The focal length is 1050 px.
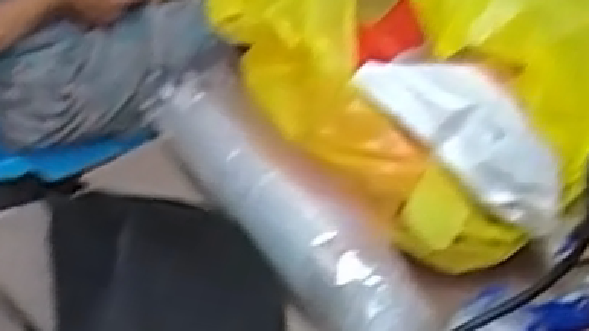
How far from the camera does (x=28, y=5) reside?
4.194 ft

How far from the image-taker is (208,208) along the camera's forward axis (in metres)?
0.76

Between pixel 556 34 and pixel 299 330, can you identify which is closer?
pixel 556 34

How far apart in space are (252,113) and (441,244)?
167mm

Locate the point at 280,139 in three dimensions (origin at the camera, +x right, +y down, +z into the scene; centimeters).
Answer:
(-1.0, -1.7, 69.7)

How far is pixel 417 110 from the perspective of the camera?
64.7 centimetres

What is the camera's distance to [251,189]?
731 mm

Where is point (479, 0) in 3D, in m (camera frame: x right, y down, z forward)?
(0.113, -0.100, 0.641)

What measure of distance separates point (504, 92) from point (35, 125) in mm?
791

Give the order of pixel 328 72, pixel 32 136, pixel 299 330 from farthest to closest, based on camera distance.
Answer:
pixel 32 136, pixel 299 330, pixel 328 72

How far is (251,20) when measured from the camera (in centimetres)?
66.5

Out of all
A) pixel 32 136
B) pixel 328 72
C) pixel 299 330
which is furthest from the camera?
pixel 32 136

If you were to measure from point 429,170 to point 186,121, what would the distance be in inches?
9.51

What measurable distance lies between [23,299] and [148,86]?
1.848ft

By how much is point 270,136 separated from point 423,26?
0.13m

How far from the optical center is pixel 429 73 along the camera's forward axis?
64.2 centimetres

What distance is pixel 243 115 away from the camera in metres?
0.74

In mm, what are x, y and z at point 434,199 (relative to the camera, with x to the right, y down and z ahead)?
(84, 20, 630)

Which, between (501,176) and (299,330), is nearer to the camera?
(501,176)

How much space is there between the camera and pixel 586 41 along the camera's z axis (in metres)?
0.65

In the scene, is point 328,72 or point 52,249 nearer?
point 328,72

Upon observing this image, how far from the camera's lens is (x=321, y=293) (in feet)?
2.12
